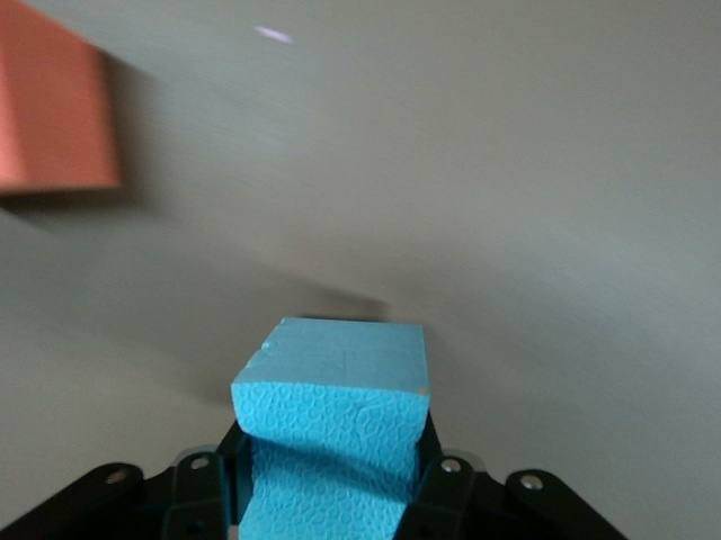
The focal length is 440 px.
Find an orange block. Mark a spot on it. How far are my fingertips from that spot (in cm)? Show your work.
Where the fingertips would meet: at (336, 439), depth ≈ 16.4 cm
Orange block: at (56, 137), depth ≈ 15.4 cm
Ahead = object depth - fingertip depth = 15.4 - 16.4 = -1.0 cm
Right of the fingertips ≈ -9.9 cm
Down from the fingertips ≈ -11.1 cm
Straight-line distance = √(ahead² + right² + down²) = √((-1.0)² + (-9.9)² + (-11.1)²) = 14.9 cm
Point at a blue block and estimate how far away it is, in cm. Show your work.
Location: (331, 398)
Edge pixels: (243, 429), (423, 429)
Size in pixels = 423 - 243 = 180 px
Actual size ≈ 5.5 cm
Depth = focal length · actual size / size in pixels = 440 · 5.5 / 180 = 13.4 cm
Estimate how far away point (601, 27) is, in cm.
18.4
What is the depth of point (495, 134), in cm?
19.2
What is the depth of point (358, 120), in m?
0.19
